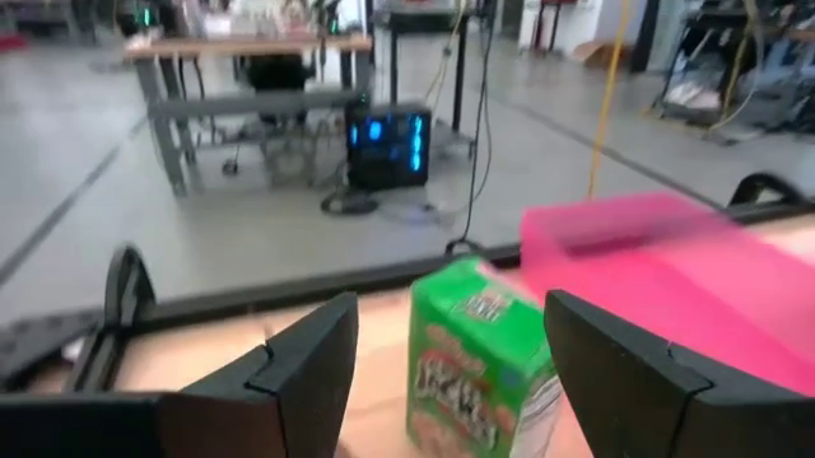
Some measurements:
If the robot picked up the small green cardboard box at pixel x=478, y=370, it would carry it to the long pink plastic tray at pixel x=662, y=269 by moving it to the right in the frame.
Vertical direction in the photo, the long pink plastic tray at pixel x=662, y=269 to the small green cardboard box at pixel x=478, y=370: down.
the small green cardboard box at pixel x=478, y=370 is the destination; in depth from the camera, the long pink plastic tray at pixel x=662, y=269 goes closer
